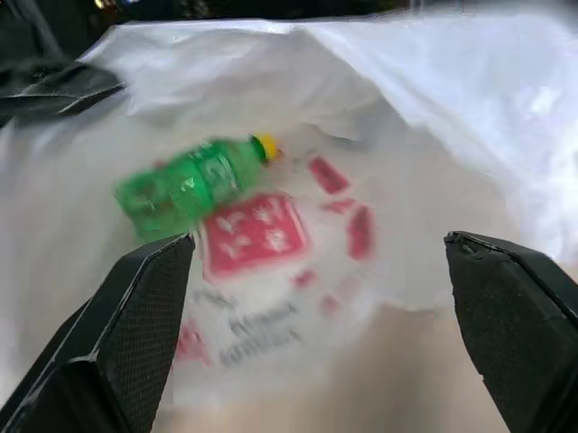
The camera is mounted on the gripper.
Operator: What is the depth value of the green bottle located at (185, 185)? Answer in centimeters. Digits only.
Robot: 25.6
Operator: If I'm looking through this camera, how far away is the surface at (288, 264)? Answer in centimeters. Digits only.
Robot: 27.1
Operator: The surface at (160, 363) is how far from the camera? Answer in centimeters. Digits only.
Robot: 7.4
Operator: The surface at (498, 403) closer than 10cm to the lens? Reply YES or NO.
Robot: YES
